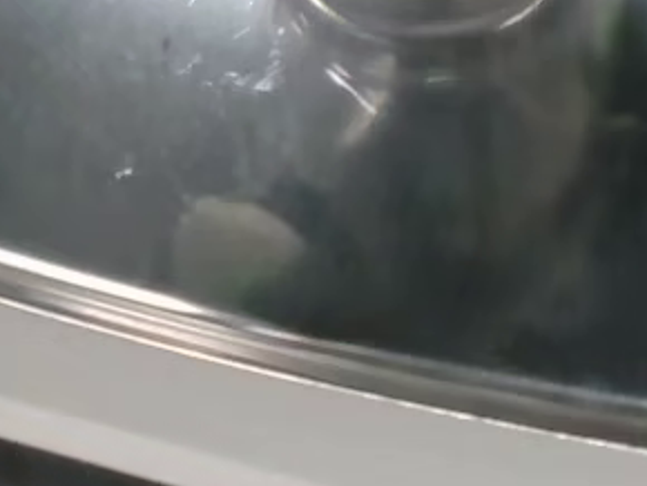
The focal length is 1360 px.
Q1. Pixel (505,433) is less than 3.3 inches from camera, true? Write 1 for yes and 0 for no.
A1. 0

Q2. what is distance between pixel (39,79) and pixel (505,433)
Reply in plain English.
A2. ~3.0 inches

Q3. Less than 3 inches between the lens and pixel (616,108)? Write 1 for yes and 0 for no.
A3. 0

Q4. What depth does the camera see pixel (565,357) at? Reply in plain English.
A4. Roughly 6.3 inches from the viewpoint.

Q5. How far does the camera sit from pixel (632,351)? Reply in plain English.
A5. It's about 6.3 inches away.

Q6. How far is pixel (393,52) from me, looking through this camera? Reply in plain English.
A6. About 7.0 inches from the camera.

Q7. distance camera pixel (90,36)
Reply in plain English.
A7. Somewhere near 7.1 inches.

